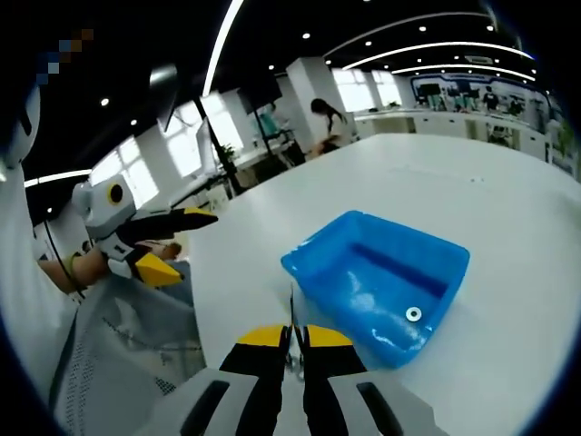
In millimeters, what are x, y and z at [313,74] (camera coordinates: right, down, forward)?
(421, -3217, 2915)

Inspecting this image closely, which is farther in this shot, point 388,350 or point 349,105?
point 349,105

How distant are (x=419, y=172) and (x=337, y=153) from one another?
18.19 inches

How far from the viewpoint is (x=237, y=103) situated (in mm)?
3474

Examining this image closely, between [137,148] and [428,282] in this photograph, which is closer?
[428,282]

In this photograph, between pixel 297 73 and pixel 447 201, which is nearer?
pixel 447 201

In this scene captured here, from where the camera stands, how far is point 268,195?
1.959 feet

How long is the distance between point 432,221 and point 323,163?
557mm

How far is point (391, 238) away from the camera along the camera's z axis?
20.1 cm

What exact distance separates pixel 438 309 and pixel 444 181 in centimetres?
37.0

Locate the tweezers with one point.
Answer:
[292, 313]

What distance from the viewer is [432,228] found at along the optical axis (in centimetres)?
23.3

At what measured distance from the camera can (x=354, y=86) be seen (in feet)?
13.02

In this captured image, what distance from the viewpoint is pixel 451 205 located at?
253 millimetres

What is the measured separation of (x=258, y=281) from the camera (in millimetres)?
275

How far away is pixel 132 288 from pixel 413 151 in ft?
2.77

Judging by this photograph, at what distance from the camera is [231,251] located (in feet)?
1.24

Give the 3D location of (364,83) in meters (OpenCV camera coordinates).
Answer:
(2.077, -4.354, 4.028)
